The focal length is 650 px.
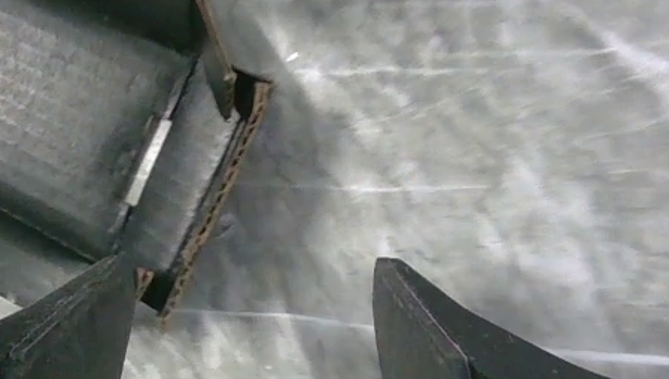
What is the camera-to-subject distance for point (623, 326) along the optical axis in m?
0.173

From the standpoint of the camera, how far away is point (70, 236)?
19.8 centimetres

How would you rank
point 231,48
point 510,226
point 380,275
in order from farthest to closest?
point 231,48
point 510,226
point 380,275

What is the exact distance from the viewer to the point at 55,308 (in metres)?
0.106

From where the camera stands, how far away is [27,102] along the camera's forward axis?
0.199 meters

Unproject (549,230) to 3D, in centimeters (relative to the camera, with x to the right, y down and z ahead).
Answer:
(5.7, 1.1, 17.8)

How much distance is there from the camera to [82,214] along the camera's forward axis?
19.6 centimetres

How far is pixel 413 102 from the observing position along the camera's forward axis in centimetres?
18.8

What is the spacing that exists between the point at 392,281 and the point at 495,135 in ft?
0.242

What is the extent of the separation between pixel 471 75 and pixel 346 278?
67 mm

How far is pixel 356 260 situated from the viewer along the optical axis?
0.189m

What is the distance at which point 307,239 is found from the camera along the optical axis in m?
0.193

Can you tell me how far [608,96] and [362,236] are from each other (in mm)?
75

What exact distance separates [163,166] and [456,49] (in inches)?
3.62

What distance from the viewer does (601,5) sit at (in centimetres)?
17.8

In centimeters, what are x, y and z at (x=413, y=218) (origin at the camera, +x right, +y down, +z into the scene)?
(2.2, 0.8, 18.6)

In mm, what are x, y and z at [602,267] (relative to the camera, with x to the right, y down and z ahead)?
(69, 20, 175)

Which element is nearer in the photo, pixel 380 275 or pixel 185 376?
pixel 380 275

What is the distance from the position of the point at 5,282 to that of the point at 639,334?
0.603 ft

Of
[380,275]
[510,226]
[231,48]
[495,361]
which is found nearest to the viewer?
[495,361]

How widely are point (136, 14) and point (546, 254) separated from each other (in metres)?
0.135

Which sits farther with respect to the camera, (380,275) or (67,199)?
(67,199)
